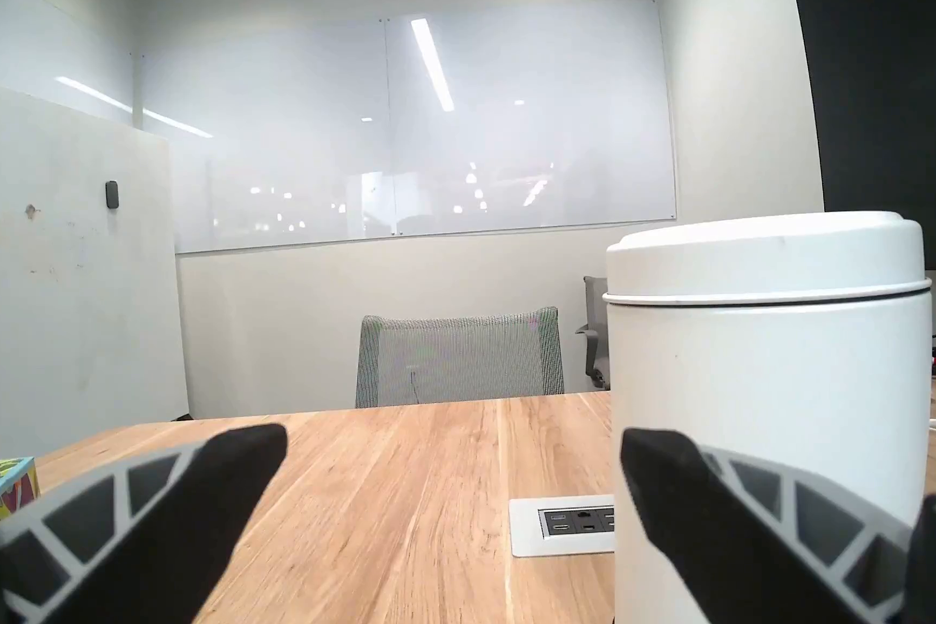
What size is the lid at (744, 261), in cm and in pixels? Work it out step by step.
Actual span ≈ 14.6 cm
Edge pixels: (607, 271), (922, 249)
Apparent span = √((922 - 607)² + (271 - 249)²) = 316 px
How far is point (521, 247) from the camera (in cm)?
280.2
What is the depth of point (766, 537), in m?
0.067
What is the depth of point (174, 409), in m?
2.674
